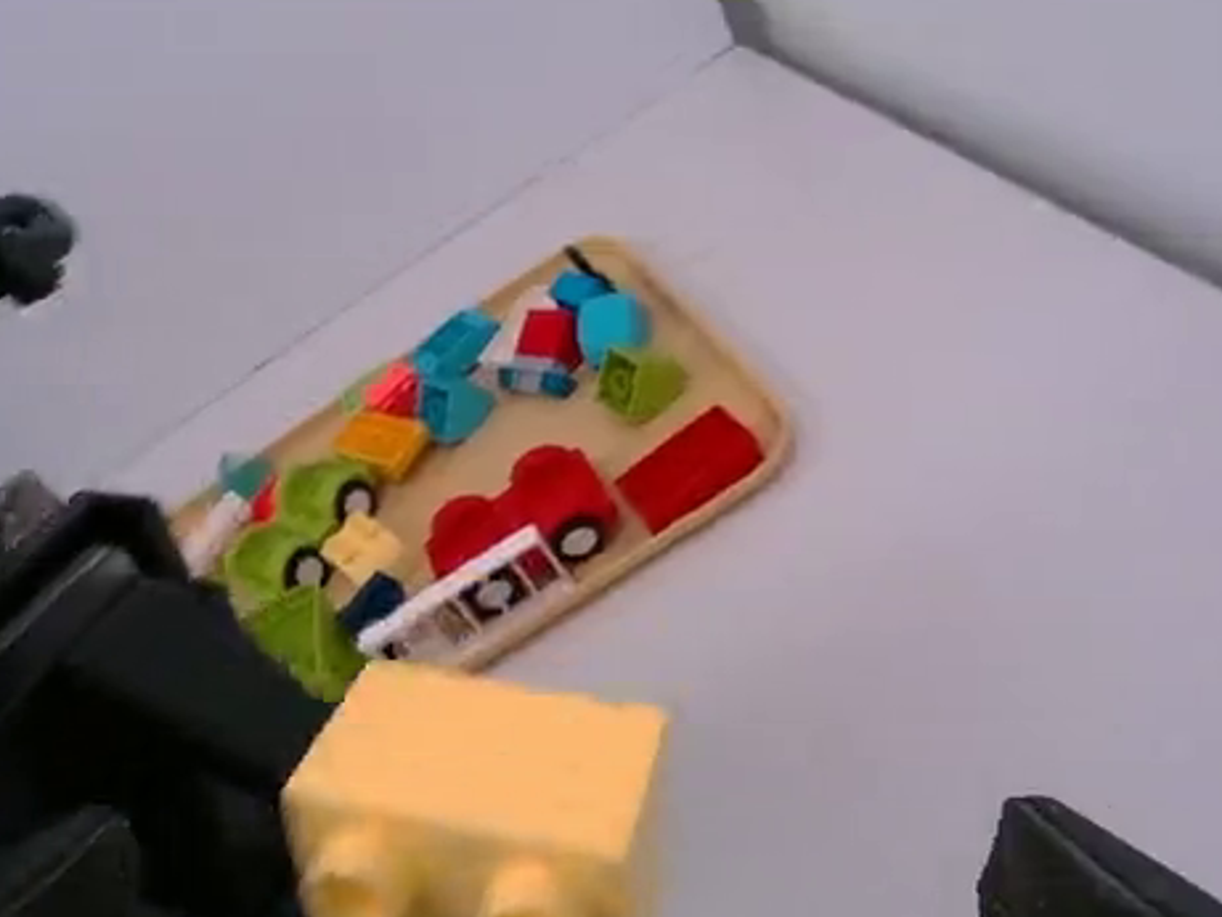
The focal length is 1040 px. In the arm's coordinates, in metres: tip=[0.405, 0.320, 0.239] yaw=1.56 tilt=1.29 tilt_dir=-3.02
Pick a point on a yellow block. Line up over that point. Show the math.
Yellow block: pixel (481, 852)
Spot straight below the gripper: (567, 862)
Gap right in the picture: about -0.006 m
Gap up in the picture: about 0.000 m
Picture right, in the arm's axes = (cos(yaw), sin(yaw)) = (cos(1.56), sin(1.56)) = (0.011, 1.000)
Picture up, in the arm's axes = (-sin(yaw), cos(yaw)) = (-1.000, 0.011)
Move = gap right * picture right + gap up * picture up = -0.006 * (0.011, 1.000) + 0.000 * (-1.000, 0.011) = (0.000, -0.006) m
New position = tip + move = (0.405, 0.320) + (0.000, -0.006) = (0.405, 0.314) m
Distance to move = sqrt(0.000^2 + (-0.006)^2) = 0.006 m
Lined up already (within 0.02 m)? 0.006 < 0.02, so yes
